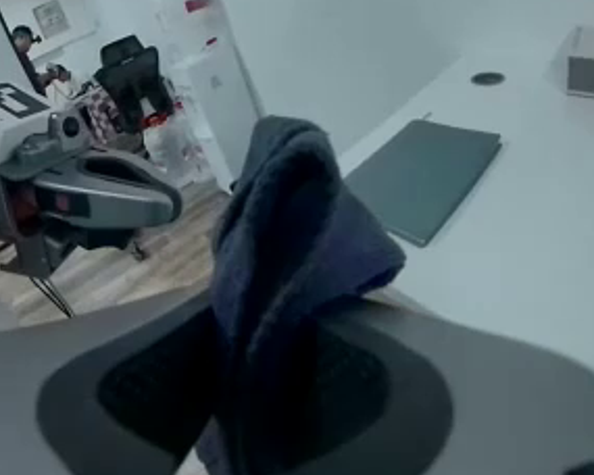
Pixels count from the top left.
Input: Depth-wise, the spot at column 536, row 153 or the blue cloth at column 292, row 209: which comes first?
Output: It's the blue cloth at column 292, row 209.
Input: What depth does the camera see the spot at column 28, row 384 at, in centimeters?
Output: That's 4.9 cm.
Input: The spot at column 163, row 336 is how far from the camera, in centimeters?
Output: I'd say 7.8 cm.
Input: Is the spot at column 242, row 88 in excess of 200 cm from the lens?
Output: no
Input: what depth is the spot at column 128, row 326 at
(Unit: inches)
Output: 3.1 in.
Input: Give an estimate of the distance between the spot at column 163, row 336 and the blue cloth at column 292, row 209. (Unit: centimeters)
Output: Estimated: 4.9 cm.
